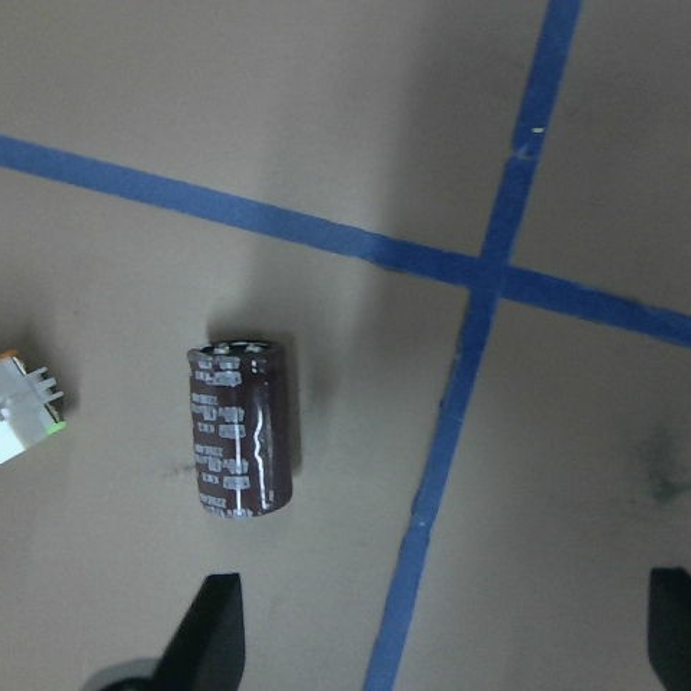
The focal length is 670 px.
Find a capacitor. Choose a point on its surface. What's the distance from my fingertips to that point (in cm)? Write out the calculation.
Where the fingertips would meet: pixel (439, 587), depth ≈ 16.0 cm
Capacitor: pixel (238, 377), depth ≈ 20.2 cm
Forward = object depth − fingertip depth = 20.2 − 16.0 = 4.2 cm
Right of the fingertips ≈ -5.8 cm
Down from the fingertips ≈ -4.8 cm
Straight-line distance = √(forward² + right² + down²) = √(4.2² + (-5.8)² + (-4.8)²) = 8.6 cm
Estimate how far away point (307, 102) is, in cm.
21.0
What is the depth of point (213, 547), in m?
0.241
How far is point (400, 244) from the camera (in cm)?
21.7
